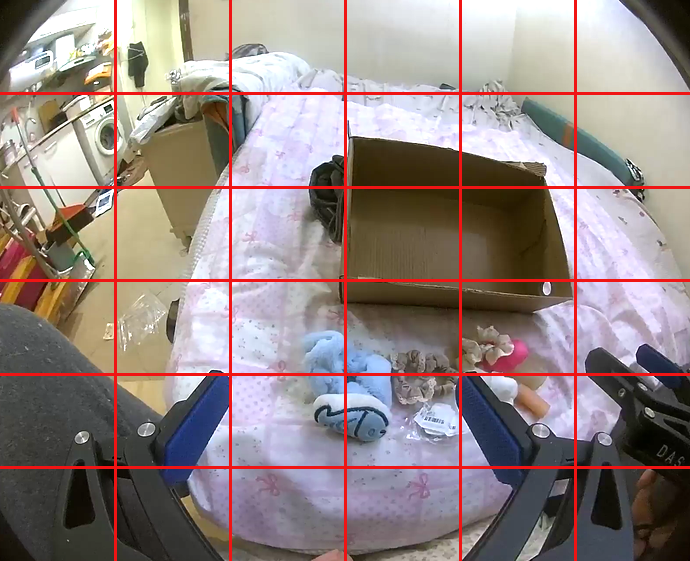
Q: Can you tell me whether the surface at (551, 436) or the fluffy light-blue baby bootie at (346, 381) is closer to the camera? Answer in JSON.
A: {"answer": "surface at (551, 436)"}
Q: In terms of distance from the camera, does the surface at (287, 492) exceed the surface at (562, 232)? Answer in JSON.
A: {"answer": false}
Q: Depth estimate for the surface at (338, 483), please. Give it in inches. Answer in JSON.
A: {"answer_in": 6.9}
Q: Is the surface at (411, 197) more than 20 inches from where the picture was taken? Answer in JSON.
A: {"answer": false}
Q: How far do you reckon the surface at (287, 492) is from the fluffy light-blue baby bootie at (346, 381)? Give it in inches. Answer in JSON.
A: {"answer_in": 4.6}
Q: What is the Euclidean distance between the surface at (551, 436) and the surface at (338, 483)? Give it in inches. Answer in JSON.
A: {"answer_in": 7.2}
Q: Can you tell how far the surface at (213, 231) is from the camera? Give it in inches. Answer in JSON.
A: {"answer_in": 16.0}
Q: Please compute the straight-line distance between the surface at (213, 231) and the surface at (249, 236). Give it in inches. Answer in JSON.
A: {"answer_in": 3.8}
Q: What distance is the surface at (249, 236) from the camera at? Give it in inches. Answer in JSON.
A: {"answer_in": 14.2}
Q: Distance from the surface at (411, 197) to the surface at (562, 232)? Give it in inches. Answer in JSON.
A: {"answer_in": 14.2}
